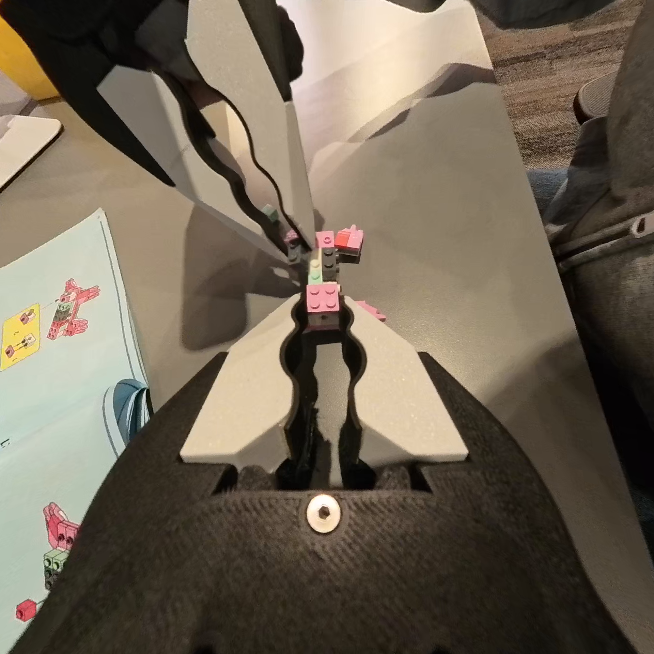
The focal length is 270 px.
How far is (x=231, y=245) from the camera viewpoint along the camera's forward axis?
0.698ft

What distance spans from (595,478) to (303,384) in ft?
0.46

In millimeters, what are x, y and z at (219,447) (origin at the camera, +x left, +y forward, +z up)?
(25, 65, -29)

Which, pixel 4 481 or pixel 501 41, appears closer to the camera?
pixel 4 481

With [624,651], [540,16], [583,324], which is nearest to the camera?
[624,651]

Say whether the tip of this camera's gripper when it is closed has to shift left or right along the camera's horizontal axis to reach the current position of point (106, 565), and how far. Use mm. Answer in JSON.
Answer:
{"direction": "left", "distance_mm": 38}

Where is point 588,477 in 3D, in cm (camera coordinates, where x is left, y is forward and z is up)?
(-11.3, 11.8, -6.5)

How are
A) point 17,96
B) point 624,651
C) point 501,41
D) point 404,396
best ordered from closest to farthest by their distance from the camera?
point 624,651
point 404,396
point 17,96
point 501,41

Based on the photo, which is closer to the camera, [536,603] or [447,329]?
[536,603]

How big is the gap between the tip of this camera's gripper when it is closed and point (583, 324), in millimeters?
146

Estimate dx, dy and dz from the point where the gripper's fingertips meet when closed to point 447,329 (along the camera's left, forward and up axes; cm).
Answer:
(-6.8, 0.3, -1.6)

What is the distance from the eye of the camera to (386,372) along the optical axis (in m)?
0.09

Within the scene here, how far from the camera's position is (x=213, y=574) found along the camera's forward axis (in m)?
0.04

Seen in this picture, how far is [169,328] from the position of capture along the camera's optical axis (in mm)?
191

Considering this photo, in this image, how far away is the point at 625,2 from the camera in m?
1.30

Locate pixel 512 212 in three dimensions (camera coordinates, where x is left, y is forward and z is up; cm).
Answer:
(-12.0, 17.7, 7.4)

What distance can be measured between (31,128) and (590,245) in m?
0.60

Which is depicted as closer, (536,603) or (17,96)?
(536,603)

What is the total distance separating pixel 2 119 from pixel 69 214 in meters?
0.30

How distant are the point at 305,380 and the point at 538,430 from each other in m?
0.12

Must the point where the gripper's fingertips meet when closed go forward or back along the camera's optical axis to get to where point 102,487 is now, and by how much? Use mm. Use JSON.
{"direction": "back", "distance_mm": 94}

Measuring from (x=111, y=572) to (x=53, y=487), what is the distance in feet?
0.46

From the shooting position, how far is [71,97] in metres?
0.11

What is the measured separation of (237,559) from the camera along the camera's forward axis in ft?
0.15

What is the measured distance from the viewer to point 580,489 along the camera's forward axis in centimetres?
11.7

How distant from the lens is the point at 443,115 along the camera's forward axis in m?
0.23

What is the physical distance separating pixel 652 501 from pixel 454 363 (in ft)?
0.54
